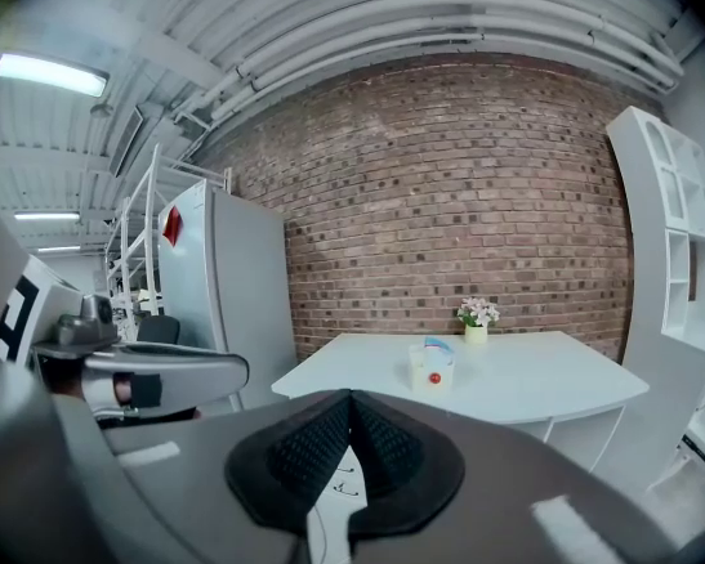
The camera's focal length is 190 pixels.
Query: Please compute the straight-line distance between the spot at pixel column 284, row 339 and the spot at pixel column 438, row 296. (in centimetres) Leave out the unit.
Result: 87.2
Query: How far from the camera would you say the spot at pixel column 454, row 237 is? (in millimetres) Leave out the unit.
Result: 878
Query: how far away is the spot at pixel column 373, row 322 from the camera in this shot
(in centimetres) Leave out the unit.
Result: 104.0
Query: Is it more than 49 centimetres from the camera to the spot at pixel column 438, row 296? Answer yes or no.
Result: yes
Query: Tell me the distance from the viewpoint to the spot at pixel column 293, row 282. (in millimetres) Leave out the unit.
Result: 1198
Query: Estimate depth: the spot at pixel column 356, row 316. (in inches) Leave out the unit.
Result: 42.2
